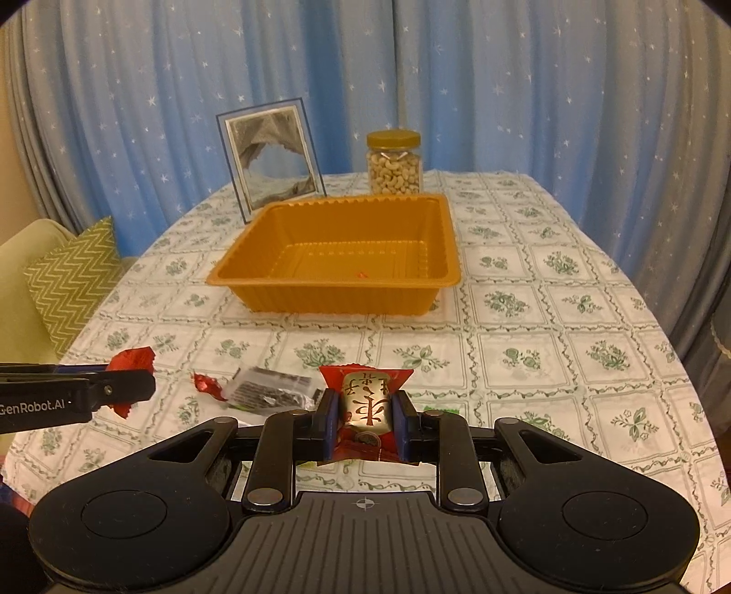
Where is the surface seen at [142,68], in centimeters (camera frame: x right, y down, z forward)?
(-65.0, -72.1, 63.6)

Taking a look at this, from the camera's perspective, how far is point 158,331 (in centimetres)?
38.6

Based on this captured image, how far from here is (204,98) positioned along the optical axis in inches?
28.79

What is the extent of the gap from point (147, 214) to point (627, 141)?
1.54 m

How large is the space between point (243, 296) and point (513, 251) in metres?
0.36

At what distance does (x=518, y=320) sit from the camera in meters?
0.35

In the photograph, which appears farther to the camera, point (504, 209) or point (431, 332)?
point (504, 209)

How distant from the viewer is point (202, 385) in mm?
290

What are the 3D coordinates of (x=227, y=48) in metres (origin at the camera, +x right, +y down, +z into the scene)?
(-0.356, -0.694, 0.629)

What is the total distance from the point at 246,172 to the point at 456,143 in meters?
0.54

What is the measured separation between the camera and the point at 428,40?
0.60m

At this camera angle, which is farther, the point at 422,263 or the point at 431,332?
the point at 422,263

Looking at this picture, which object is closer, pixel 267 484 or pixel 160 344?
pixel 267 484

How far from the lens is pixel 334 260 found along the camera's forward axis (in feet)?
1.54

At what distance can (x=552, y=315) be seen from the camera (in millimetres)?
345

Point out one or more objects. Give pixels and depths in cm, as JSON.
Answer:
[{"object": "small red candy", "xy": [206, 384], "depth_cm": 28.9}, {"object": "orange tray", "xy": [338, 293], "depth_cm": 34.4}, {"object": "dark packet", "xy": [270, 391], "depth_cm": 27.8}, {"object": "green zigzag cushion", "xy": [76, 283], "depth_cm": 76.0}]

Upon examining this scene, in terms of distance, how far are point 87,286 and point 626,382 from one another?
1.23 m

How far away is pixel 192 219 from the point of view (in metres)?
0.67
